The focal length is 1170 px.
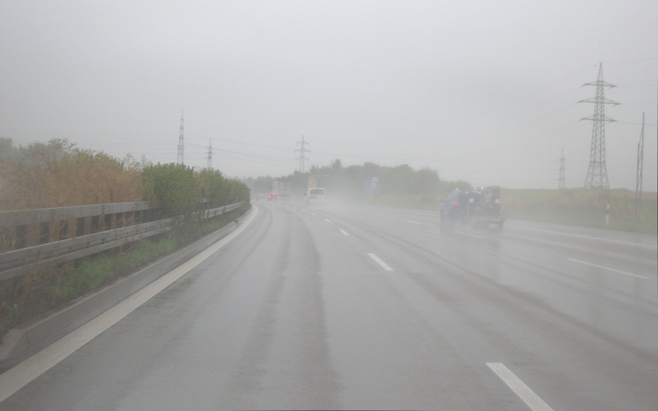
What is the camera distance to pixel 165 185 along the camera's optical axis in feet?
92.9

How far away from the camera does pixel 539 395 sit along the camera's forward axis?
348 inches

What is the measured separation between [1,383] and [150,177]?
19.8 m

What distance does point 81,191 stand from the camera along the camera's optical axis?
2096 cm

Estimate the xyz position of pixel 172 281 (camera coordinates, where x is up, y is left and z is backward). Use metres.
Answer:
(-1.29, 2.51, -19.10)

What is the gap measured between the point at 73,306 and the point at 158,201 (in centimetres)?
1384

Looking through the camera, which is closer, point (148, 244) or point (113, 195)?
point (113, 195)

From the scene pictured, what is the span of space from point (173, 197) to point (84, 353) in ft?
57.7

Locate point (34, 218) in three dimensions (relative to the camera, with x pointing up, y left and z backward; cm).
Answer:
(-19, 322, -1291)

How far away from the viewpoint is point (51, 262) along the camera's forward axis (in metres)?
12.5

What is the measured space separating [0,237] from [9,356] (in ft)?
6.92

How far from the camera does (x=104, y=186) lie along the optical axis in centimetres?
2125

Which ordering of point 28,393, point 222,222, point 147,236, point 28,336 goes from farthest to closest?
point 222,222
point 147,236
point 28,336
point 28,393

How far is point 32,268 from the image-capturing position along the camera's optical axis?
40.6ft

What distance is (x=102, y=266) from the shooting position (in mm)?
16167

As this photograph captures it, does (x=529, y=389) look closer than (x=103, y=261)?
Yes

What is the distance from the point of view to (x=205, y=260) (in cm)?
2440

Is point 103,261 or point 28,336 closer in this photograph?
point 28,336

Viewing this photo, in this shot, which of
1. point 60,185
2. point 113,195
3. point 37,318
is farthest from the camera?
point 113,195

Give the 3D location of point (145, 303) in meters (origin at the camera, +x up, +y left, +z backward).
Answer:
(-1.34, 2.38, -15.45)

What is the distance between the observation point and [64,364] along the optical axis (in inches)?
399

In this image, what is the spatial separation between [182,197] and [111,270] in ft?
38.2

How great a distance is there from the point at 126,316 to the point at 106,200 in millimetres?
8725
